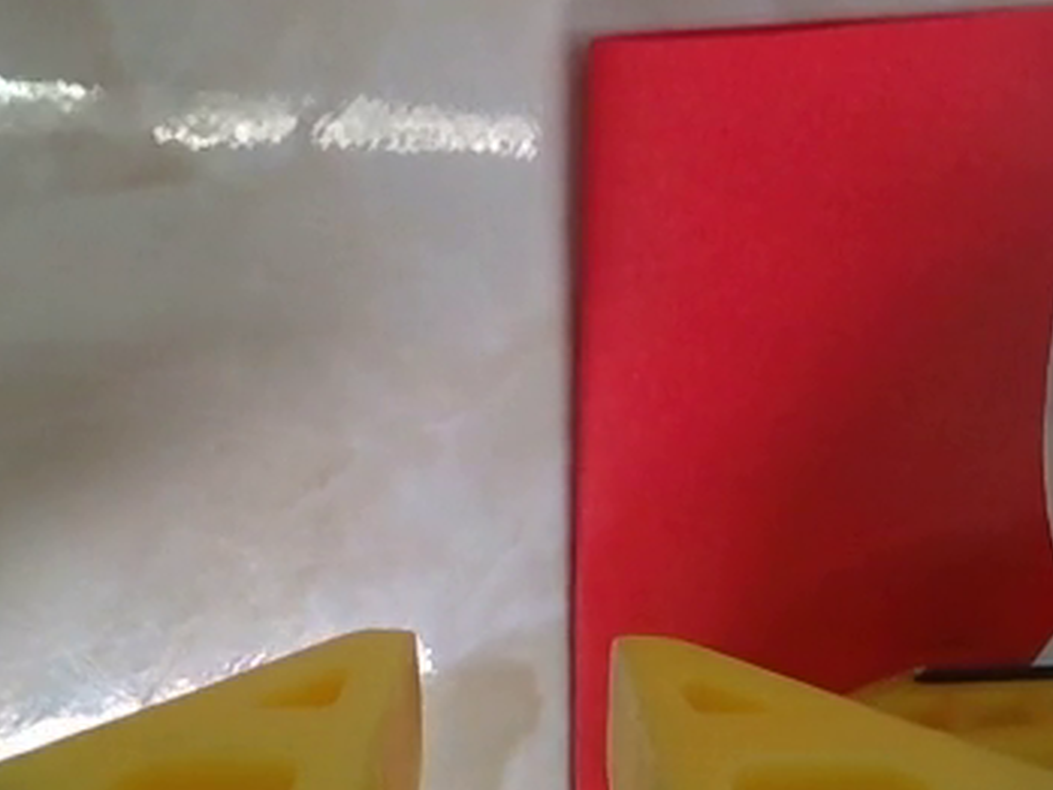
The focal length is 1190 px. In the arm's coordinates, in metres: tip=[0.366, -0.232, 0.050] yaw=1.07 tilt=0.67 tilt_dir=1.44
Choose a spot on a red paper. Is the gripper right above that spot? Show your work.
Red paper: at (825, 209)
Going straight down, the gripper lands at: (320, 535)
Gap right in the image ≈ 0.070 m
Gap up in the image ≈ 0.026 m
Image right, in the arm's axes = (cos(yaw), sin(yaw)) = (cos(1.07), sin(1.07)) = (0.480, 0.877)
Image up, in the arm's axes = (-sin(yaw), cos(yaw)) = (-0.877, 0.480)
Move = gap right · image right + gap up · image up = 0.070 · (0.480, 0.877) + 0.026 · (-0.877, 0.480) = (0.011, 0.074) m
Goal = tip + move = (0.366, -0.232) + (0.011, 0.074) = (0.377, -0.158) m
Length of the move = √(0.011² + 0.074²) = 0.075 m
Lined up (within 0.02 m)? 0.075 ≥ 0.02, so no
